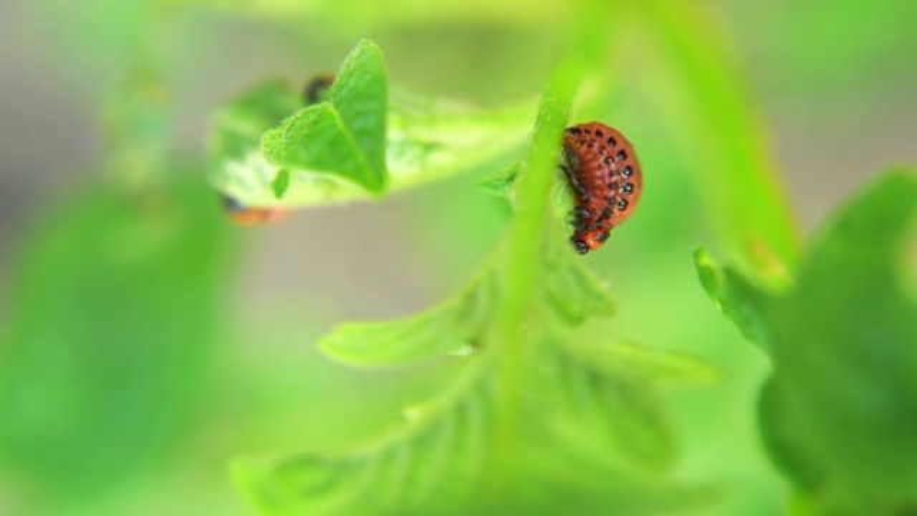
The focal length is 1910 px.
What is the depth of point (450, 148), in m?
0.136
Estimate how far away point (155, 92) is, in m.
0.176
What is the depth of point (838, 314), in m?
0.106
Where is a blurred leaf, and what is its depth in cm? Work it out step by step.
Location: (416, 333)
Endpoints: (330, 356), (490, 310)
Apparent span = √((490 - 330)² + (356 - 310)²) = 166 px
Actual span ≈ 1.1 cm
Distance = focal length · actual span / apparent span = 1910 · 1.1 / 166 = 12.7 cm
